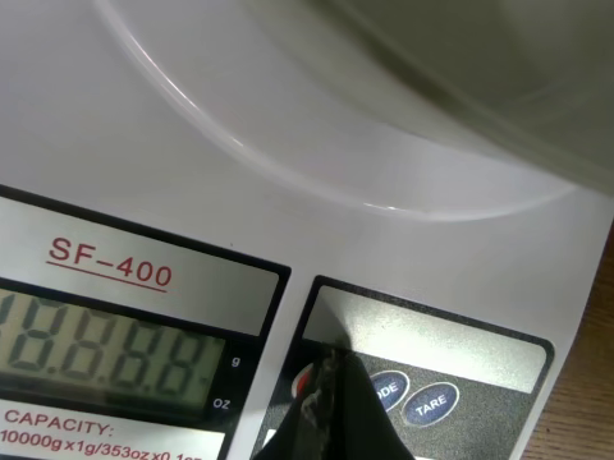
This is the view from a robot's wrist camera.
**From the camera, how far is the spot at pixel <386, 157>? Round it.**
9 cm

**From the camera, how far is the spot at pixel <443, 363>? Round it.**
10 cm

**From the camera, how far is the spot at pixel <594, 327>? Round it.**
13 cm

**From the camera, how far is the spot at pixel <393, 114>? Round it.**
9 cm

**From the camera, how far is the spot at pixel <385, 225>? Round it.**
9 cm

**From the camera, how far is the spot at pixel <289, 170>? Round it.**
9 cm

